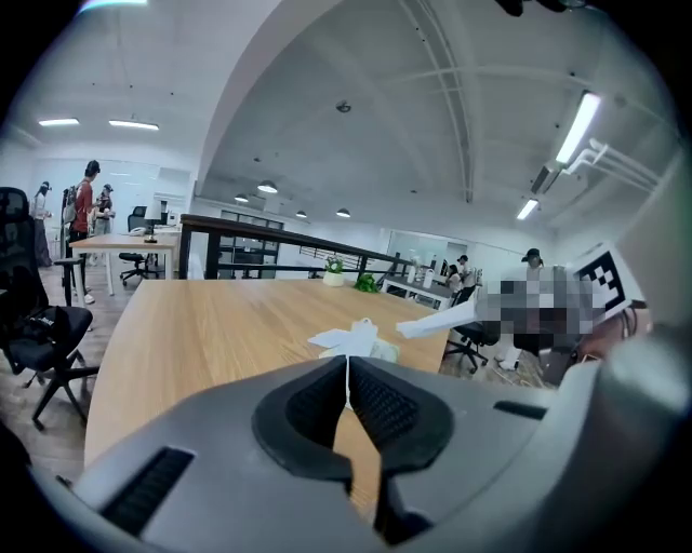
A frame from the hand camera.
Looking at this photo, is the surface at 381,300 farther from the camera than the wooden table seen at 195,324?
yep
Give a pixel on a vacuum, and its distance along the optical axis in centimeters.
not in the image
